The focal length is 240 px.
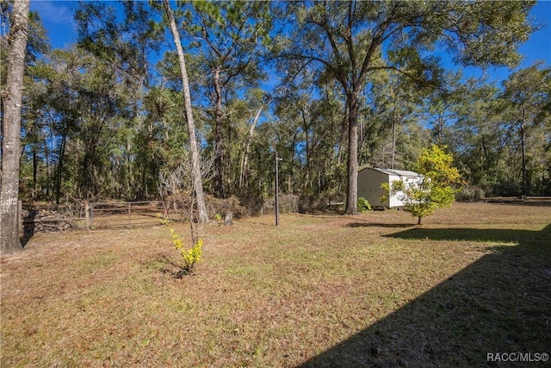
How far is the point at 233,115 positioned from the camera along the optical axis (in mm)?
21453

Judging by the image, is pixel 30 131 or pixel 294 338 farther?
pixel 30 131

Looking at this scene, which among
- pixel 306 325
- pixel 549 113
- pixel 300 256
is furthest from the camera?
pixel 549 113

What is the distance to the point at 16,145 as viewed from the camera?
6219 millimetres

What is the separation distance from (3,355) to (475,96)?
1692 centimetres

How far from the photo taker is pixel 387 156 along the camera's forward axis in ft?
95.9

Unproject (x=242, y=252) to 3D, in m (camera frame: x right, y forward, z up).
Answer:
(-0.90, 6.55, -1.87)

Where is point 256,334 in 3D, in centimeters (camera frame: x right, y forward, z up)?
(-23, 286, -179)

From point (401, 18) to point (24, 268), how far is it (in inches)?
650

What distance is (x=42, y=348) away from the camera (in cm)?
266

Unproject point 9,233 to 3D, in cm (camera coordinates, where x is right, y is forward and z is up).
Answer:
(-670, 607, -126)

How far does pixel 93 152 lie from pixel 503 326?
24081 millimetres

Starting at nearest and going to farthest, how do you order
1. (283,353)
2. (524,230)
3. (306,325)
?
(283,353) → (306,325) → (524,230)

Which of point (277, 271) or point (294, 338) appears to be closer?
point (294, 338)

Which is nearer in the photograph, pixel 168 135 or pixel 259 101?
pixel 168 135

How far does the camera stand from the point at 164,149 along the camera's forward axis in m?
15.9

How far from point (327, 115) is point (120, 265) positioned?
21.5m

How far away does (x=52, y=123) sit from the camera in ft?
55.8

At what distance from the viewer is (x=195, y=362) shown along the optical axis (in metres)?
2.43

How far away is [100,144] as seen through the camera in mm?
20219

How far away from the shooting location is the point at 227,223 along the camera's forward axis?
11414mm

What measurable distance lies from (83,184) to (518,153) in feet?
170

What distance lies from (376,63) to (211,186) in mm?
14517
